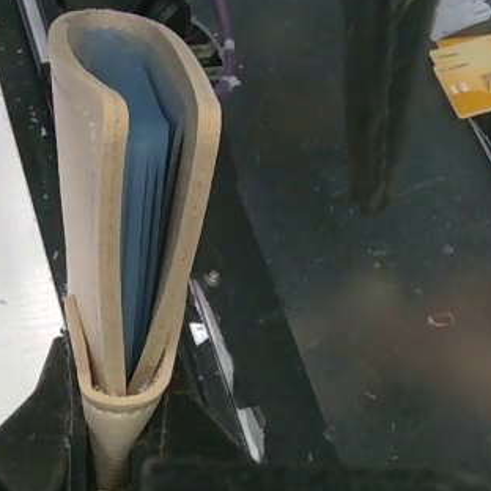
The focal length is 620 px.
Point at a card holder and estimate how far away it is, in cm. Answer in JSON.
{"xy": [121, 395], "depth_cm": 9.6}
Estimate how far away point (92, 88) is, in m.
0.080
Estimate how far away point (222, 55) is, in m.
0.511
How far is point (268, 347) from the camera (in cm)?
44.6
